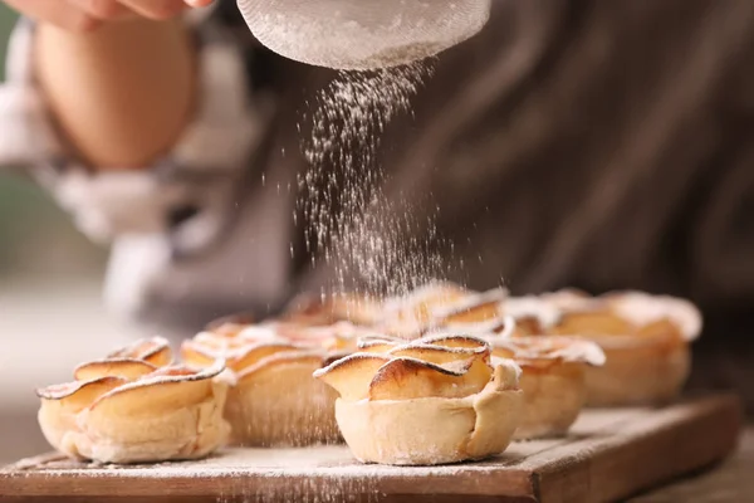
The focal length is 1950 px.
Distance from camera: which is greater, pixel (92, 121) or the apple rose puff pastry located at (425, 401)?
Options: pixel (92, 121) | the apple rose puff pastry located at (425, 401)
pixel (92, 121)
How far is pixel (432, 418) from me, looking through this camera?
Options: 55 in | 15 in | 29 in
29 in
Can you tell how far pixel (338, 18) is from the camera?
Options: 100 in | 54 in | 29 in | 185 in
29 in
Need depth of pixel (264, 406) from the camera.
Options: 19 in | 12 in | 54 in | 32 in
32 in
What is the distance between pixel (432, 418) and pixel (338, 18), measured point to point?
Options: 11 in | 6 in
6 in
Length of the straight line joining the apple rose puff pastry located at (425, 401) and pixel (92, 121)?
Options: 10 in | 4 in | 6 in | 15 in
15 in
